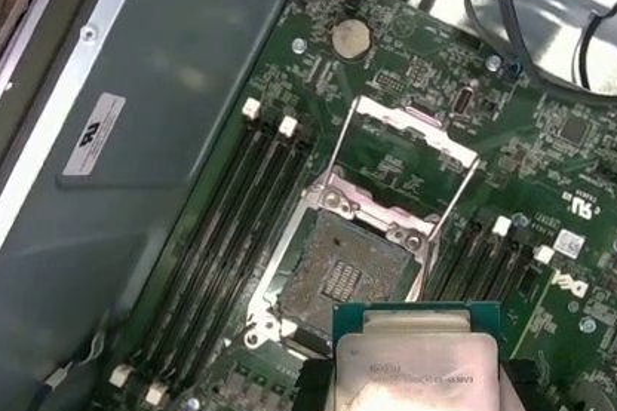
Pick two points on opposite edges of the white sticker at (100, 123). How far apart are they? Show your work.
Physical span ≈ 3.0 cm
Endpoints: (75, 175), (114, 95)
Span in the image = √((114 − 75)² + (175 − 95)²) = 89 px
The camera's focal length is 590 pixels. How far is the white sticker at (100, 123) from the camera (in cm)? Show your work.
Distance from the camera = focal length × physical span / span in the image = 590 × 3.0 / 89 = 19.9 cm
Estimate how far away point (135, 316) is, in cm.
30.2
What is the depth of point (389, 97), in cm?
30.4
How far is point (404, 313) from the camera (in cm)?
16.1
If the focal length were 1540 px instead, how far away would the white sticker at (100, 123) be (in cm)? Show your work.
Distance from the camera = focal length × physical span / span in the image = 1540 × 3.0 / 89 = 51.9 cm
